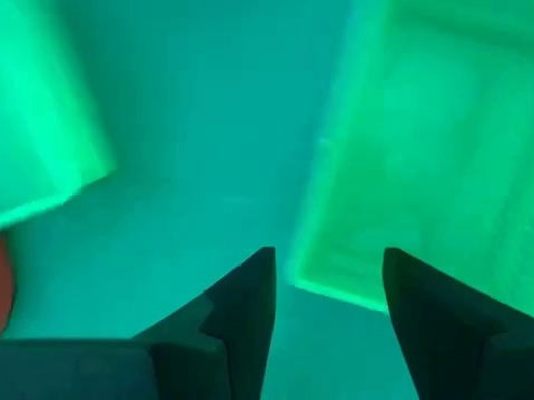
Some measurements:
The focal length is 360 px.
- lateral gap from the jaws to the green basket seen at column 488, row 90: right: 0.095 m
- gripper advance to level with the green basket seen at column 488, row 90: 0.111 m
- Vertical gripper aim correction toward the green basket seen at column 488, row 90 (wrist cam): up
